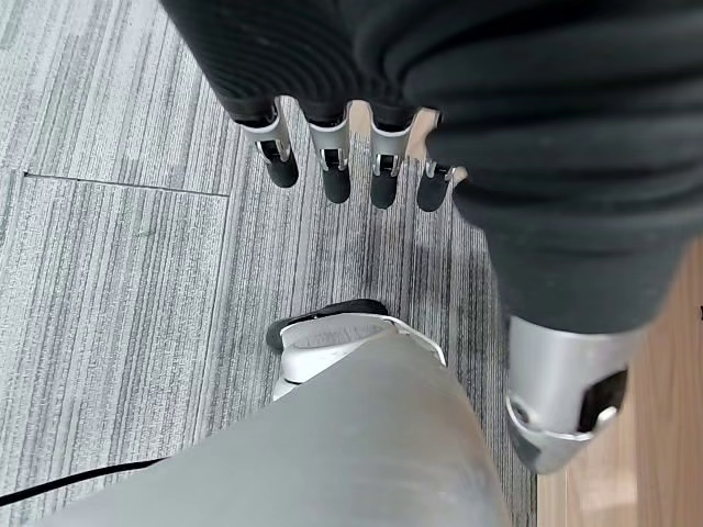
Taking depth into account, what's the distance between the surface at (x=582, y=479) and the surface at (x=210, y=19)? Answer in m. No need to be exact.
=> 0.62
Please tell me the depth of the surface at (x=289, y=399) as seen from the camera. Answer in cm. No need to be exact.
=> 12
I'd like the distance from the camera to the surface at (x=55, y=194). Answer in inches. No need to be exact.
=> 21
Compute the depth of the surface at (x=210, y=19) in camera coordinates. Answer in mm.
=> 63
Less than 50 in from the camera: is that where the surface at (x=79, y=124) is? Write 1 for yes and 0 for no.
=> 1
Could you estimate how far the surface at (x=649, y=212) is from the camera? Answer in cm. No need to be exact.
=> 5
